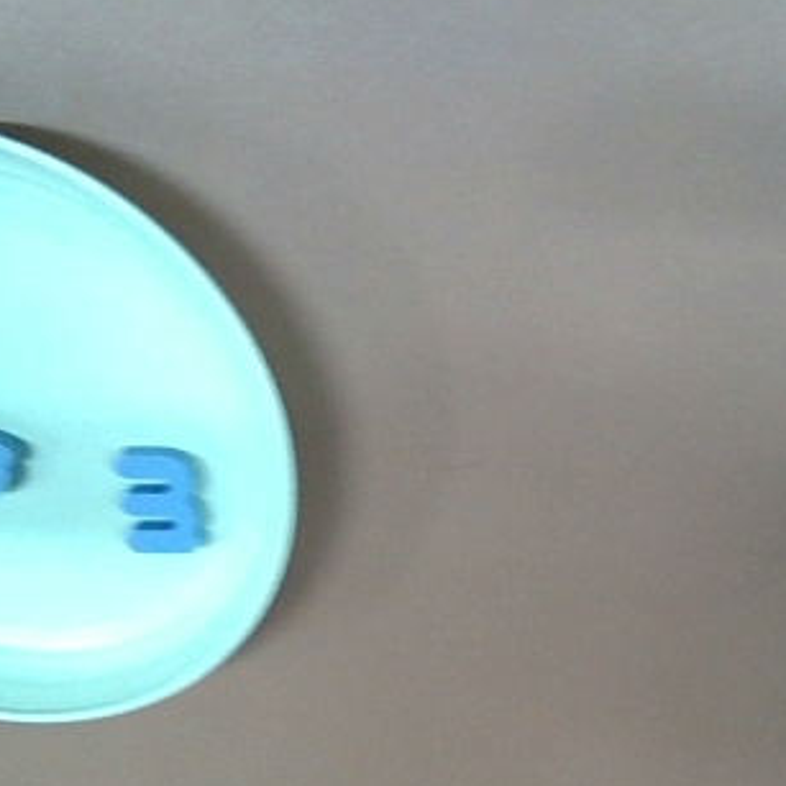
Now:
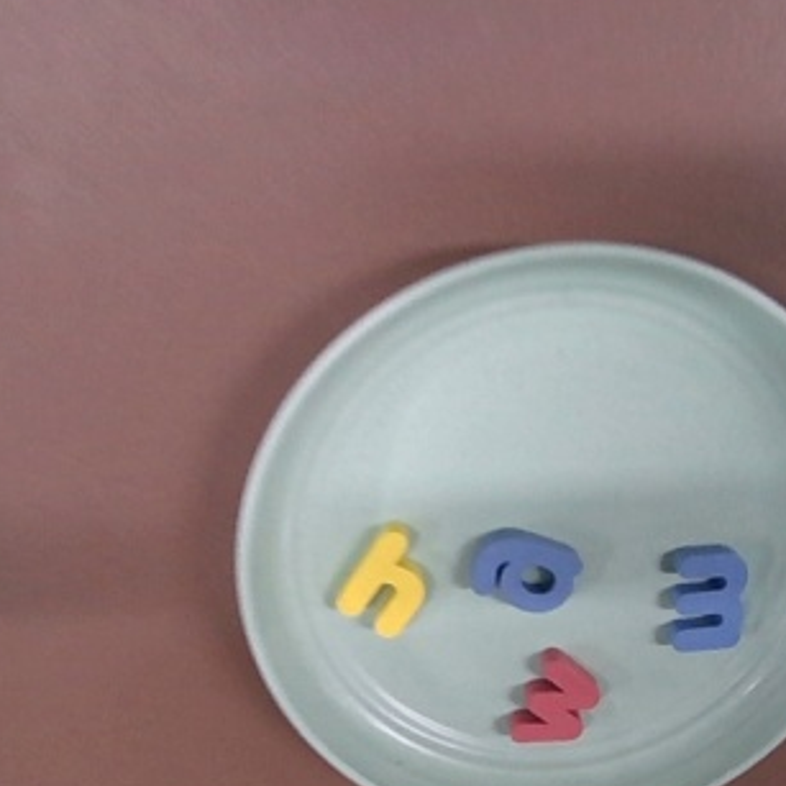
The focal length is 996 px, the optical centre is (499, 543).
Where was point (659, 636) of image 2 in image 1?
[116, 534]
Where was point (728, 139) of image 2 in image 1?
[106, 21]
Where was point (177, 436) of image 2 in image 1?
out of view
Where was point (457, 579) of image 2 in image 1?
out of view
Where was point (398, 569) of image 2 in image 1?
out of view
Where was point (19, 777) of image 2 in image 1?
out of view
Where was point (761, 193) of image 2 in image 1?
[152, 82]
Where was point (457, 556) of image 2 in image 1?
out of view
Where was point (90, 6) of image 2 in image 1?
out of view
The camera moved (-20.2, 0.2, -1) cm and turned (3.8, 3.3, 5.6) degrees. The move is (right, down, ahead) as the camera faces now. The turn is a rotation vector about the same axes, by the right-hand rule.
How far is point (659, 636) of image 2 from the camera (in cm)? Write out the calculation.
Same point in image 1: (116, 534)
Lens distortion: small
With the camera's turn undone = (116, 534) rotated by (-3.8, -3.3, -5.6) degrees = (52, 642)
Disparity in x = 52 - 659 = -607 px
Pixels from centre = 52 - 499 = -447 px
Depth = (focal length × move right - pixels from centre × move ahead) / disparity = (996 × (-20.2) - (-447) × (-1)) / (-607) = (-20119.2 - 447) / (-607) = -20566.2 / (-607) = 33.9 cm
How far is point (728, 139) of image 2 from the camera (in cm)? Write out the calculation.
Same point in image 1: (106, 21)
Lens distortion: small
With the camera's turn undone = (106, 21) rotated by (-3.8, -3.3, -5.6) degrees = (5, 133)
Disparity in x = 5 - 728 = -723 px
Pixels from centre = 5 - 499 = -494 px
Depth = (focal length × move right - pixels from centre × move ahead) / disparity = (996 × (-20.2) - (-494) × (-1)) / (-723) = (-20119.2 - 494) / (-723) = -20613.2 / (-723) = 28.5 cm
